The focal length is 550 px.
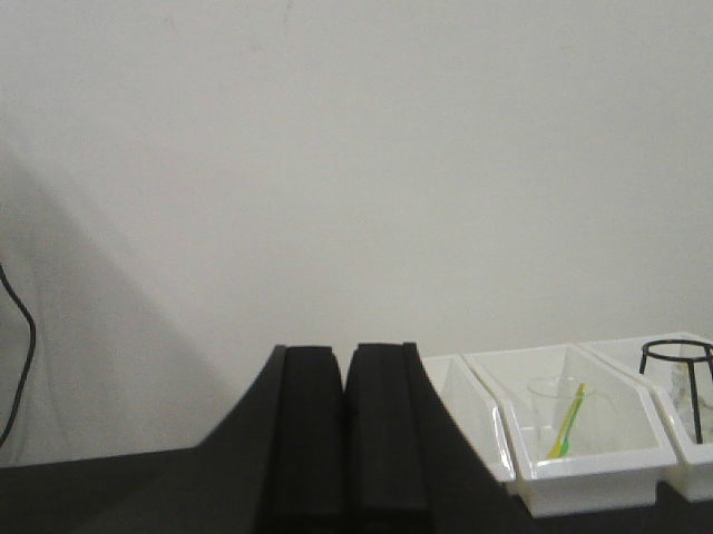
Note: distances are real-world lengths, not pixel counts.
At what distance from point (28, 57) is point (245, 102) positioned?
318 millimetres

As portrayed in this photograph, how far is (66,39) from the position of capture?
0.788 meters

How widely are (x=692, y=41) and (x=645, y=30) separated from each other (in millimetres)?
70

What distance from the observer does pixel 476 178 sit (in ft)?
2.610

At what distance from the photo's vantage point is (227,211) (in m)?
0.803

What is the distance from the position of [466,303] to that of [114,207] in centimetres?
53.5

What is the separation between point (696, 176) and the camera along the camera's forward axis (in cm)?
79.2

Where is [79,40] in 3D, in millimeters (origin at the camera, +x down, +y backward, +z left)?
(-294, -788, 374)

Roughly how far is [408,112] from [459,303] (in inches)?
11.38

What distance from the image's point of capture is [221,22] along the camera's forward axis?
0.783 meters

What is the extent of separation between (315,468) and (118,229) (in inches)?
31.31

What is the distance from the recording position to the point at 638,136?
2.589 ft

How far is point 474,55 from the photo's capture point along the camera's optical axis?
783 millimetres

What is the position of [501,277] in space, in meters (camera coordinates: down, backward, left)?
(0.048, -0.805, -0.237)

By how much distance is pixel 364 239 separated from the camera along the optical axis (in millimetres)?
804

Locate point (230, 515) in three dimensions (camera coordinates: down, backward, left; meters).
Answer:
(0.032, -0.065, 0.013)

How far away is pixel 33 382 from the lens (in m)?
0.819

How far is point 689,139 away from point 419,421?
34.36 inches
